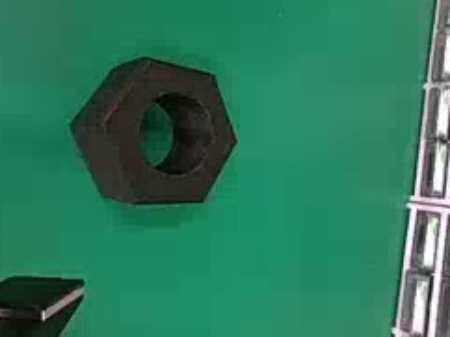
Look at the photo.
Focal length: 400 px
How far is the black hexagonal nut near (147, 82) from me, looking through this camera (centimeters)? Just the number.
23.3
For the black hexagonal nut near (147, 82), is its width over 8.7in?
No.
